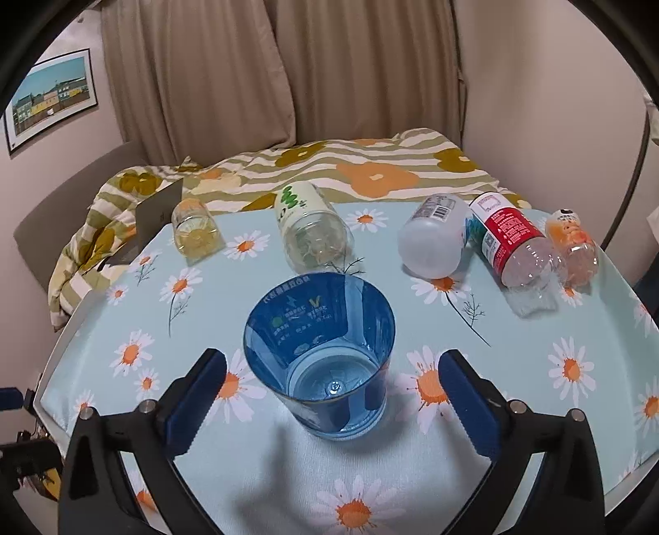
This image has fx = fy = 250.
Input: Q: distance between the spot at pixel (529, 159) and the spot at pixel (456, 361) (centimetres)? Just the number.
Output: 100.8
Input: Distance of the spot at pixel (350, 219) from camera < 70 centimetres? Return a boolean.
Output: true
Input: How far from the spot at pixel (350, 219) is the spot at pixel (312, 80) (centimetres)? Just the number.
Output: 130.8
